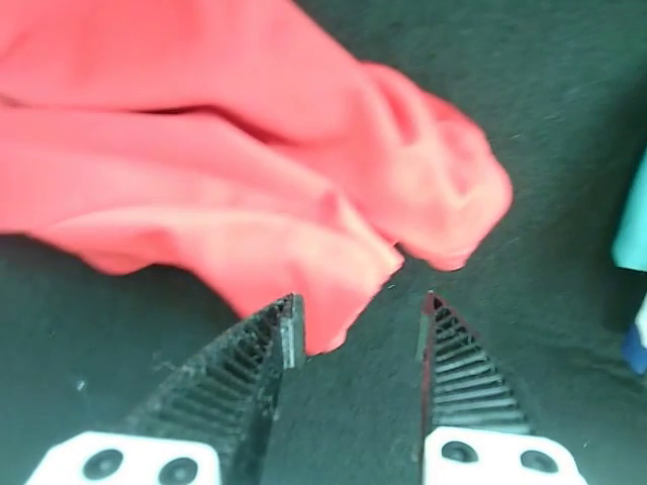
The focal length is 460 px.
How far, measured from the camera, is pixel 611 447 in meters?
0.24

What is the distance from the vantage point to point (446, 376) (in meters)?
0.10

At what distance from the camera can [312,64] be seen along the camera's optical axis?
0.591 feet

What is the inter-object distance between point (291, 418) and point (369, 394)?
4.2 centimetres

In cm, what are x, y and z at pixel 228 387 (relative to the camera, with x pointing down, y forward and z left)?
(3.2, 9.5, 1.8)

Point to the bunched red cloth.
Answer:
(254, 172)

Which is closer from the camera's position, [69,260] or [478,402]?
[478,402]

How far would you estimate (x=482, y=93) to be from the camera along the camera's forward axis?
198 mm

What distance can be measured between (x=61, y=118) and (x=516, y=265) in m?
0.21

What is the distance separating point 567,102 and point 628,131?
3.1 cm

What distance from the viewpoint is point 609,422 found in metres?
0.23

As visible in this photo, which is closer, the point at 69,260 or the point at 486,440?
the point at 486,440

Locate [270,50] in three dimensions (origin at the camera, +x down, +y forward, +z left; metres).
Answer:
(-0.072, 0.180, 0.019)

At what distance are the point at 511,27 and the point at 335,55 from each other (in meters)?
0.08

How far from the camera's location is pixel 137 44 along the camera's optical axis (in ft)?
0.59

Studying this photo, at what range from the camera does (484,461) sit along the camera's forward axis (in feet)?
0.25

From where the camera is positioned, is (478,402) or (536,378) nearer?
(478,402)

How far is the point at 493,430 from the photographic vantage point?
0.273 feet
